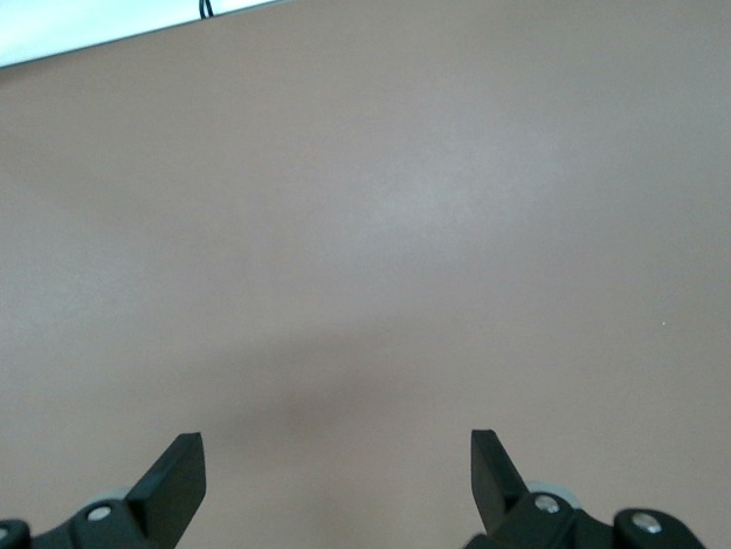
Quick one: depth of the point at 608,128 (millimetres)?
Looks like 640 mm.
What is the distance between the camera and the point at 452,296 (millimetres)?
Looks like 665 mm.
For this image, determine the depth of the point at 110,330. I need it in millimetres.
Roughly 685 mm from the viewpoint.
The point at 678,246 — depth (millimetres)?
That's 642 mm.
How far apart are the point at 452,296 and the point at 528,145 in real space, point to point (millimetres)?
roughly 243 mm
